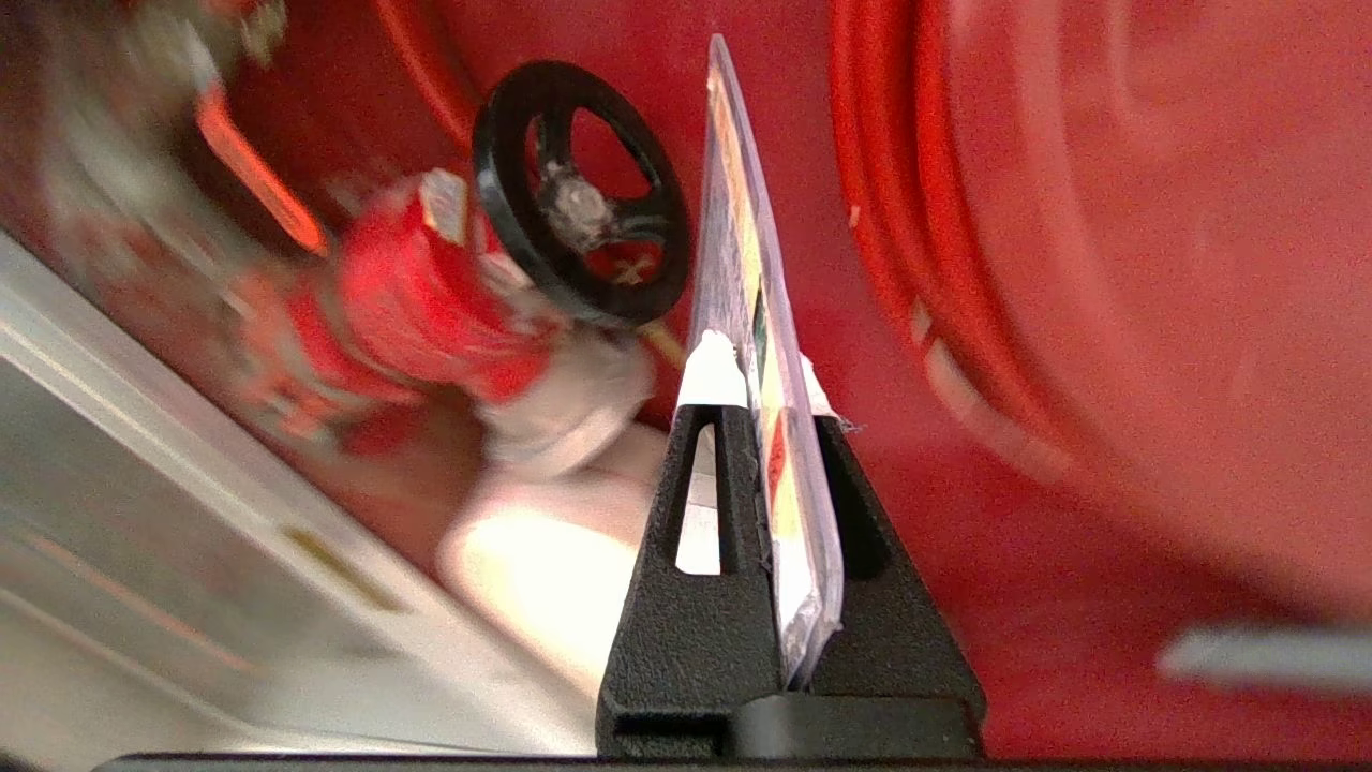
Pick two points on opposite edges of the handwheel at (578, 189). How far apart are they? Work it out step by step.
Actual size ≈ 10.6 cm
Edges: (504, 78), (661, 314)
Size in pixels = √((661 - 504)² + (314 - 78)²) = 283 px
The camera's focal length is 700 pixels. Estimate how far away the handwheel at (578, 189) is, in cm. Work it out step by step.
Depth = focal length · actual size / size in pixels = 700 · 10.6 / 283 = 26.2 cm
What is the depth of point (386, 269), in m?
0.307
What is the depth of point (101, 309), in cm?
36.2
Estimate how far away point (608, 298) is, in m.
0.267
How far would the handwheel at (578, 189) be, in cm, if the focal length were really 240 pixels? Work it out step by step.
Depth = focal length · actual size / size in pixels = 240 · 10.6 / 283 = 9.0 cm
